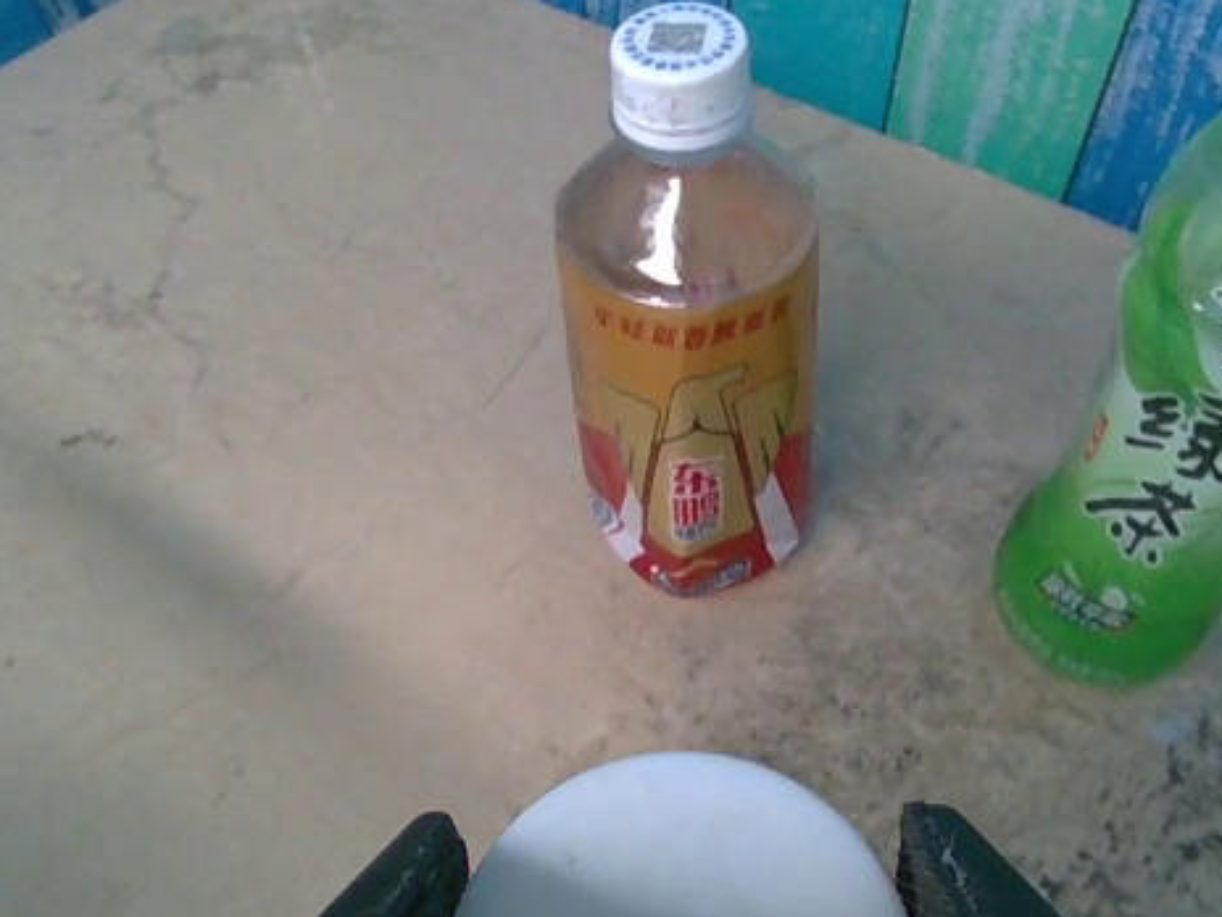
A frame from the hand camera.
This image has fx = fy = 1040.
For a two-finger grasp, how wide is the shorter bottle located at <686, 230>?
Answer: 63 millimetres.
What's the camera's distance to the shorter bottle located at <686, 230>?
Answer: 235 millimetres.
